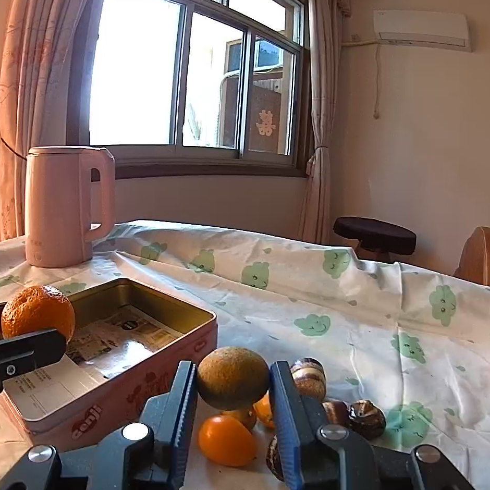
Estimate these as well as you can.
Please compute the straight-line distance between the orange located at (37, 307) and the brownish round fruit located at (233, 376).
4.4 in
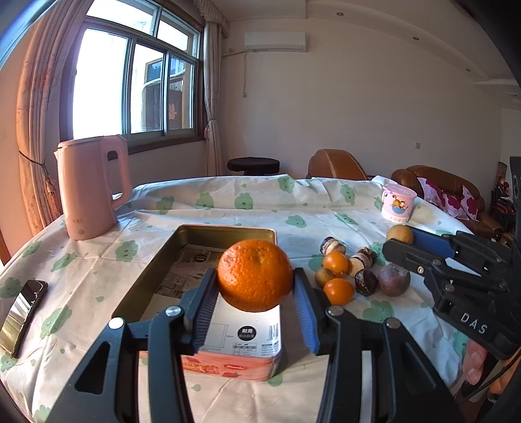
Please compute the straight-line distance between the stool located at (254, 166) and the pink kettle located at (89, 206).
73.5 in
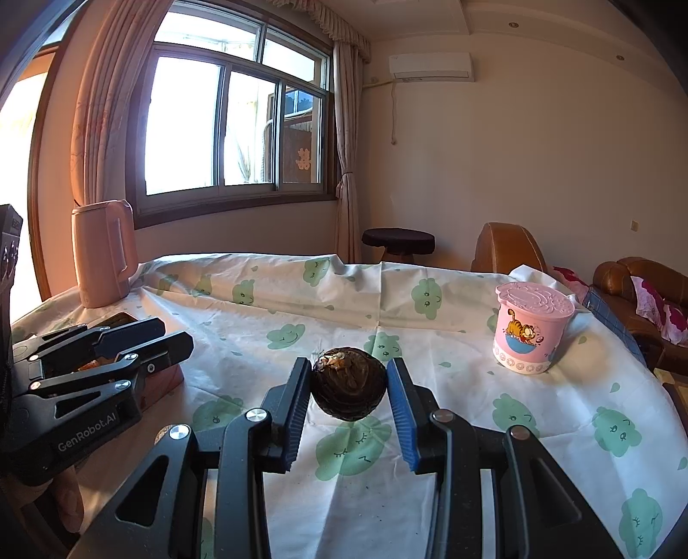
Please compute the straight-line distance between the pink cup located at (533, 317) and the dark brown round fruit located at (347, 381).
8.6 in
